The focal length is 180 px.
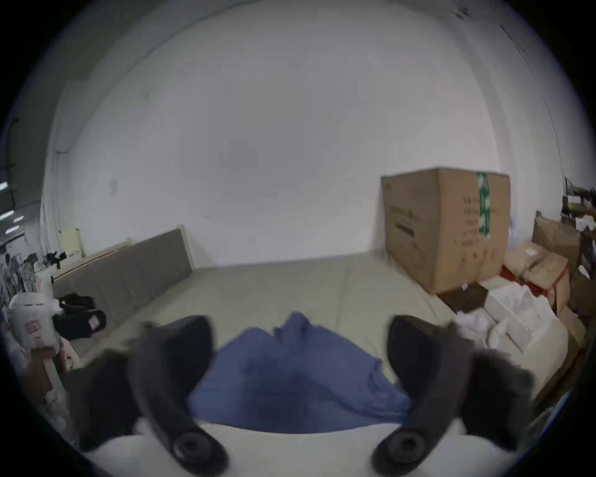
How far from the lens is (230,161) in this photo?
1088mm

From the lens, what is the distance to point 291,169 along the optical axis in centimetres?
108.0

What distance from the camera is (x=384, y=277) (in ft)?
2.767

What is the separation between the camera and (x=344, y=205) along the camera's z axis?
3.641ft

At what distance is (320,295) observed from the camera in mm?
772

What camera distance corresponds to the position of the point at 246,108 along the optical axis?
0.992 metres

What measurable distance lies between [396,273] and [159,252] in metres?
1.530

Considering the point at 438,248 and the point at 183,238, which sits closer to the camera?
the point at 438,248

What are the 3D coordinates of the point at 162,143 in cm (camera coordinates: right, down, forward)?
(-116.0, -81.8, 106.8)

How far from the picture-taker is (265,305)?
73.1 centimetres

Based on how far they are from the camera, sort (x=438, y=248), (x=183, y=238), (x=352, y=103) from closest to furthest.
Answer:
(x=438, y=248)
(x=352, y=103)
(x=183, y=238)

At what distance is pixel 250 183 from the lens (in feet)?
3.659

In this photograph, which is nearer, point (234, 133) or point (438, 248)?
point (438, 248)

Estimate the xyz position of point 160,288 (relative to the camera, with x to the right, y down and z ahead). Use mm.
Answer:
(-945, 341, 936)

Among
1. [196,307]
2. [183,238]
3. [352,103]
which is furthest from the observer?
[183,238]

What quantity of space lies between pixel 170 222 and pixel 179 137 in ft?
2.317

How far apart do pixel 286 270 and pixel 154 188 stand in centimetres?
133.6

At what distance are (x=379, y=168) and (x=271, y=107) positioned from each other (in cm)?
84.9

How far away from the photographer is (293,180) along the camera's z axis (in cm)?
109.6

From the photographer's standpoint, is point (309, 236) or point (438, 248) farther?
point (309, 236)

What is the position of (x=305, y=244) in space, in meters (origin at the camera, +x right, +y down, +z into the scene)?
(0.050, 0.038, 1.183)

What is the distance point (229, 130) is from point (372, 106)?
101.3 centimetres

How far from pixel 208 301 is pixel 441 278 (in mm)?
1070
